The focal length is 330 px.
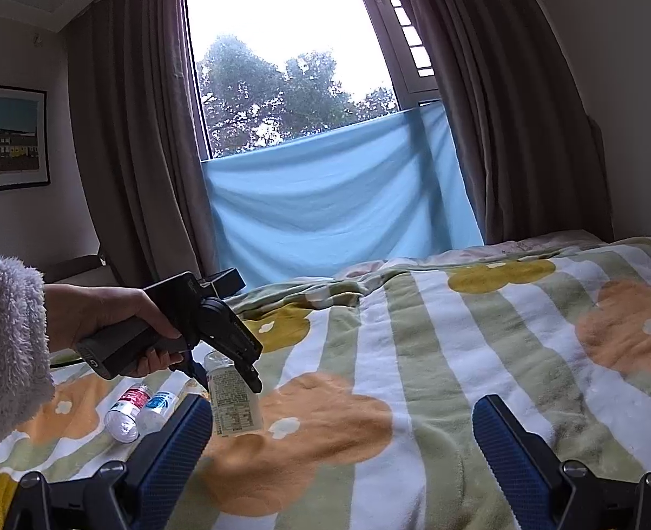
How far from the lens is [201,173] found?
4.080 ft

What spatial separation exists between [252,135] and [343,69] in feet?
1.487

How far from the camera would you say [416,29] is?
0.942m

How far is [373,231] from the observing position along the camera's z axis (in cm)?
126.6

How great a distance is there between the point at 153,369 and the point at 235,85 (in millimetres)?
1328

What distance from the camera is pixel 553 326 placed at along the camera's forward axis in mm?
410

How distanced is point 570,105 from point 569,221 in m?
0.441

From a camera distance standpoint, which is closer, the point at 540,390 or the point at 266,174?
the point at 540,390

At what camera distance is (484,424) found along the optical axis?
101 millimetres

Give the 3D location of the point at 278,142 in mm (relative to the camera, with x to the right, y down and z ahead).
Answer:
(-188, -495, 1267)

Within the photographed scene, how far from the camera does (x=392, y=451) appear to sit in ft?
0.903

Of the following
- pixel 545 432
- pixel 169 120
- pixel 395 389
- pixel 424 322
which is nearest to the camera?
pixel 545 432

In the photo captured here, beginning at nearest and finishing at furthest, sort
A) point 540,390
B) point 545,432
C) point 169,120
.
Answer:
point 545,432, point 540,390, point 169,120

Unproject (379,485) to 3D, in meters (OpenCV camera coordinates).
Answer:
(0.046, 0.190, 0.241)

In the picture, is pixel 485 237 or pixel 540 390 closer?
pixel 540 390

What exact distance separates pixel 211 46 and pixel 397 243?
1.205m

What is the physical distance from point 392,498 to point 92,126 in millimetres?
1711

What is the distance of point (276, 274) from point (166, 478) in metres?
1.238

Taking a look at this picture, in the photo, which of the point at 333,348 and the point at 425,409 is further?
the point at 333,348

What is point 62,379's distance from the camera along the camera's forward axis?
575 mm

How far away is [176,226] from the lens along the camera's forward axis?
121.2 cm

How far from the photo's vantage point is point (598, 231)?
0.958 m

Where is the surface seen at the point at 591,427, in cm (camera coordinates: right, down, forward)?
(26.1, 15.0, 21.7)
